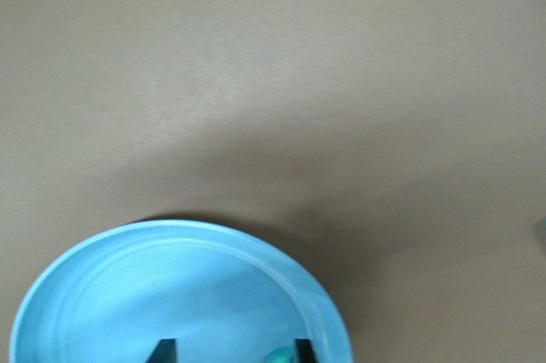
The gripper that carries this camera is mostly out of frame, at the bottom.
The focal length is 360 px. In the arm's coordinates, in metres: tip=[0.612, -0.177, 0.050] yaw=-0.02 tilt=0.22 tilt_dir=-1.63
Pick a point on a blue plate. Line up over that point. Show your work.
Blue plate: pixel (204, 285)
Spot straight below the gripper: (240, 300)
Gap right in the picture ≈ -0.021 m
Gap up in the picture ≈ 0.012 m
Picture right, in the arm's axes = (cos(yaw), sin(yaw)) = (cos(-0.02), sin(-0.02)) = (1.000, -0.020)
Picture up, in the arm's axes = (-sin(yaw), cos(yaw)) = (0.020, 1.000)
Move = gap right × picture right + gap up × picture up = -0.021 × (1.000, -0.020) + 0.012 × (0.020, 1.000) = (-0.021, 0.012) m
Goal = tip + move = (0.612, -0.177) + (-0.021, 0.012) = (0.591, -0.165) m
Length of the move = √((-0.021)² + 0.012²) = 0.024 m
Lined up already (within 0.02 m)? 0.024 ≥ 0.02, so no
